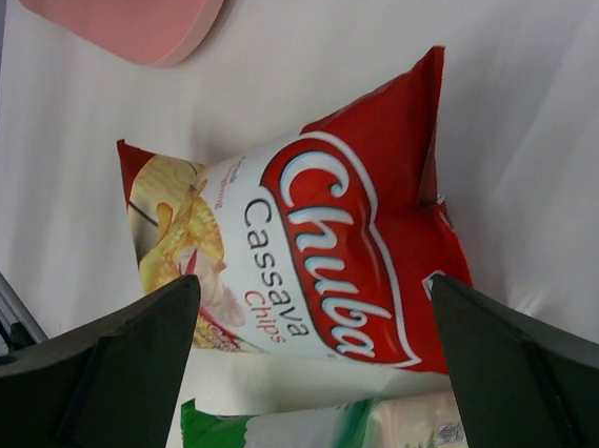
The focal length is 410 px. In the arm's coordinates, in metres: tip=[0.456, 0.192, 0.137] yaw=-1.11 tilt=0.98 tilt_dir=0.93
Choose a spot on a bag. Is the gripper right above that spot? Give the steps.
Bag: pixel (313, 238)
Going straight down, the gripper lands at: (379, 265)
Offset right in the picture ≈ -0.028 m
Offset up in the picture ≈ 0.013 m
Picture right, in the arm's axes = (cos(yaw), sin(yaw)) = (cos(-1.11), sin(-1.11)) = (0.445, -0.896)
Picture up, in the arm's axes = (-sin(yaw), cos(yaw)) = (0.896, 0.445)
Move = offset right × picture right + offset up × picture up = -0.028 × (0.445, -0.896) + 0.013 × (0.896, 0.445) = (-0.001, 0.031) m
New position = tip + move = (0.456, 0.192) + (-0.001, 0.031) = (0.455, 0.223) m
Distance to move = √((-0.001)² + 0.031²) = 0.031 m
Lined up (within 0.02 m)? 0.031 ≥ 0.02, so no
